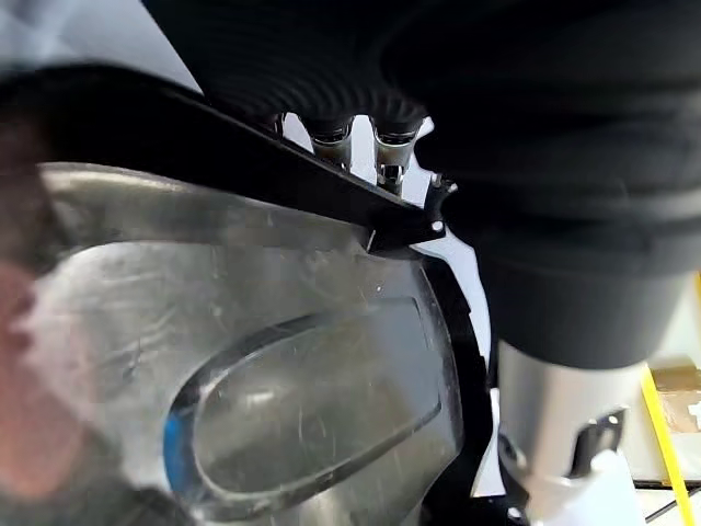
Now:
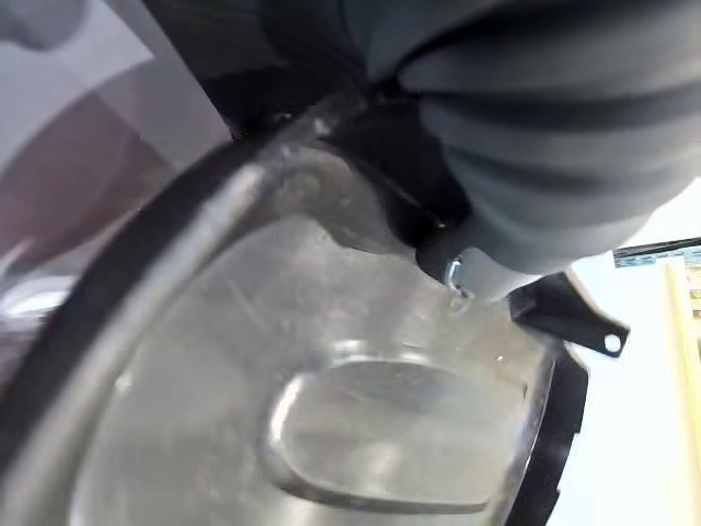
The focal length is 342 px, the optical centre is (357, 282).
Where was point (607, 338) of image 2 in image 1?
moved
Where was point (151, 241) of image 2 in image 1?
moved
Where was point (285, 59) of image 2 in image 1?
moved
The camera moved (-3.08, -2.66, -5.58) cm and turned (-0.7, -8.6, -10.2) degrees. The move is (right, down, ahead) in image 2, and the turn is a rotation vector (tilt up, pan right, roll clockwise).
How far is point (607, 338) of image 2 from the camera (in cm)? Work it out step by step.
Same point in image 1: it moved, so can't triangulate
Depth by eye ≈ 14.5 cm
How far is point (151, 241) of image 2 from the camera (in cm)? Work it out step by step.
Same point in image 1: it moved, so can't triangulate
Depth by eye ≈ 7.3 cm
